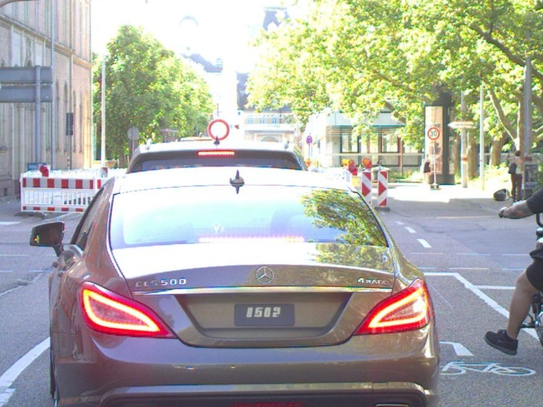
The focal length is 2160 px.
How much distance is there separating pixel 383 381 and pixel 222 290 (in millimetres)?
827

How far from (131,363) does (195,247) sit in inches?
26.0

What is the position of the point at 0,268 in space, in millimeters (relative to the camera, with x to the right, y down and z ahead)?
(-3605, 866, 28781)

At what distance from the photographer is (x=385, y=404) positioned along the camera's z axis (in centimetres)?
969

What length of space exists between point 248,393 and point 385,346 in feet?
2.14

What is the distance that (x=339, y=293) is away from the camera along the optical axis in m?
9.70

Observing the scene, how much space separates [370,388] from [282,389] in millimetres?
401

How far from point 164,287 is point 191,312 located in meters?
0.16

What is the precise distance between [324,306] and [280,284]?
9.7 inches

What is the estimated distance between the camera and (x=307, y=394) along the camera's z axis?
964cm

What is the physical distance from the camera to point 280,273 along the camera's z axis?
9680 mm

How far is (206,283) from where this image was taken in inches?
380

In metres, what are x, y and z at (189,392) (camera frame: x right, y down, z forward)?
(-0.37, 0.83, 9.56)

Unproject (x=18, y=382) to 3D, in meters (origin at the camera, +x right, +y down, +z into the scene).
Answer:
(-1.70, 1.20, 14.51)

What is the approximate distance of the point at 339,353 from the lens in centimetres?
972

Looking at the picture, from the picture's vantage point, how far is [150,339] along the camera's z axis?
31.7 ft

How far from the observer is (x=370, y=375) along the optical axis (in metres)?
9.63

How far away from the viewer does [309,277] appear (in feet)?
31.8
